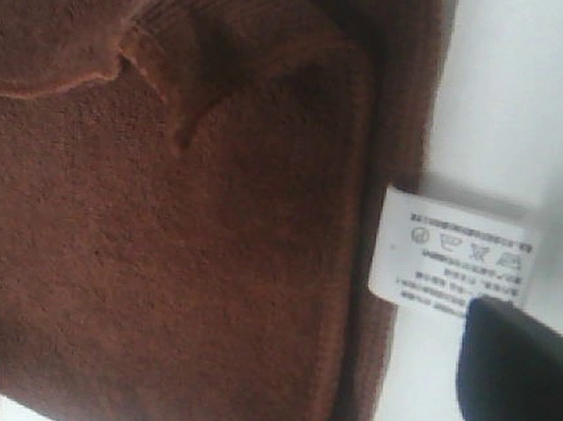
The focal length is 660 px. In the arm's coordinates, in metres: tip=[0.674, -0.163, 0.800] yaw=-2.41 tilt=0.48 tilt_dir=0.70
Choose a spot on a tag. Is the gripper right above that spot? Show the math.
Tag: at (447, 273)
Spot straight below the gripper: (313, 243)
Offset right in the picture ≈ 0.033 m
Offset up in the picture ≈ 0.001 m
Picture right, in the arm's axes = (cos(yaw), sin(yaw)) = (cos(-2.41), sin(-2.41)) = (-0.744, -0.668)
Picture up, in the arm's axes = (-sin(yaw), cos(yaw)) = (0.668, -0.744)
Move = offset right × picture right + offset up × picture up = 0.033 × (-0.744, -0.668) + 0.001 × (0.668, -0.744) = (-0.024, -0.023) m
Target = tip + move = (0.674, -0.163) + (-0.024, -0.023) = (0.650, -0.186) m
Distance to move = √((-0.024)² + (-0.023)²) = 0.033 m
Lined up (within 0.02 m)? 0.033 ≥ 0.02, so no
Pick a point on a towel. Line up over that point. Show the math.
Towel: at (114, 130)
Spot straight below the gripper: (313, 243)
Offset right in the picture ≈ -0.060 m
Offset up in the picture ≈ 0.020 m
Picture right, in the arm's axes = (cos(yaw), sin(yaw)) = (cos(-2.41), sin(-2.41)) = (-0.744, -0.668)
Picture up, in the arm's axes = (-sin(yaw), cos(yaw)) = (0.668, -0.744)
Move = offset right × picture right + offset up × picture up = -0.060 × (-0.744, -0.668) + 0.020 × (0.668, -0.744) = (0.058, 0.025) m
Target = tip + move = (0.674, -0.163) + (0.058, 0.025) = (0.732, -0.138) m
Distance to move = √(0.058² + 0.025²) = 0.063 m
Lined up already (within 0.02 m)? 0.063 ≥ 0.02, so no
